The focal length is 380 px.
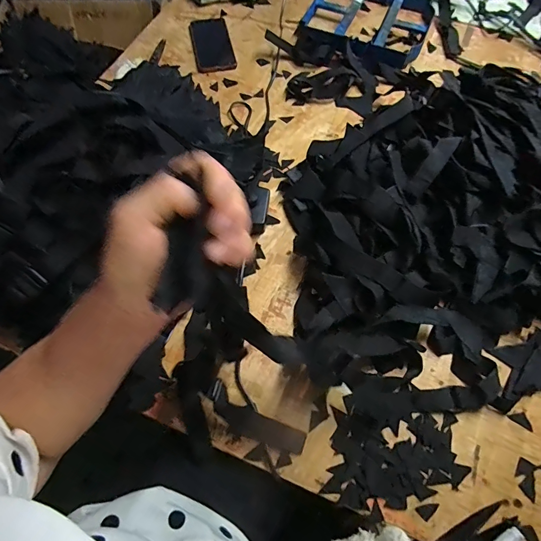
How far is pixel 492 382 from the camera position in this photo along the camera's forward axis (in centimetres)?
46.0

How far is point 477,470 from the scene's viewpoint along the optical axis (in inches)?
17.48

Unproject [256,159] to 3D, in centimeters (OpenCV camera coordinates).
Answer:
(-2.1, -16.9, 57.4)

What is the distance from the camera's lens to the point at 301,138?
2.250 ft

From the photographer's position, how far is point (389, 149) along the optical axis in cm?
56.2

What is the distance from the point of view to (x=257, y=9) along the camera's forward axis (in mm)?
873

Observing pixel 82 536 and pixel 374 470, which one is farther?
pixel 374 470

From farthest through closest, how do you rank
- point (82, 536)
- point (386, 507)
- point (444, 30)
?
point (444, 30) → point (386, 507) → point (82, 536)

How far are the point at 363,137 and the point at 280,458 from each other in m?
0.455

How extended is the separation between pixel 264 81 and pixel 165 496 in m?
0.728

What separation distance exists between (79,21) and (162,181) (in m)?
1.742

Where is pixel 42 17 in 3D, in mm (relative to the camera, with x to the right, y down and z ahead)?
(-536, -597, 888)

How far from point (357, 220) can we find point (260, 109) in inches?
13.92

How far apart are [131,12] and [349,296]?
1738 mm

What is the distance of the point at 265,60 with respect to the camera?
2.602ft

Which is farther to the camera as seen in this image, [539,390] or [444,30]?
[444,30]

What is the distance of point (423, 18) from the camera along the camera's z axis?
2.807 feet

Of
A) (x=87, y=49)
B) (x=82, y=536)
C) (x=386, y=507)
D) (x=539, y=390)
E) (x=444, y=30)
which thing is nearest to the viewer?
(x=82, y=536)

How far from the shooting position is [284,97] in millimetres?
732

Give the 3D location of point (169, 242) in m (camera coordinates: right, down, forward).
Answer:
(-0.060, -0.017, 0.223)

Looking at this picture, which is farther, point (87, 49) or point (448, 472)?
point (87, 49)

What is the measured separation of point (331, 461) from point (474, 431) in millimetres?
183

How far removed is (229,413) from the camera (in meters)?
0.464
